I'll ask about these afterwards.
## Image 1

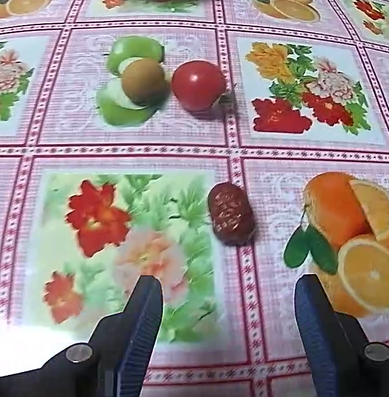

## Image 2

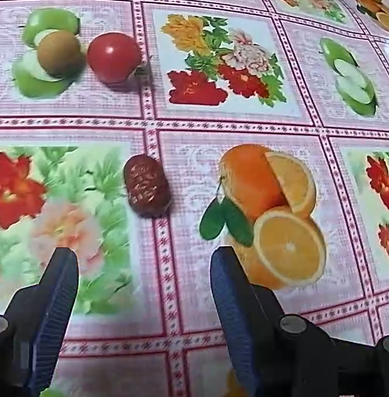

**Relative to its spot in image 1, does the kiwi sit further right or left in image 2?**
Left.

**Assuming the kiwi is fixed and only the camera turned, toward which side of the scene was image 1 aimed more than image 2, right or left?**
Left.

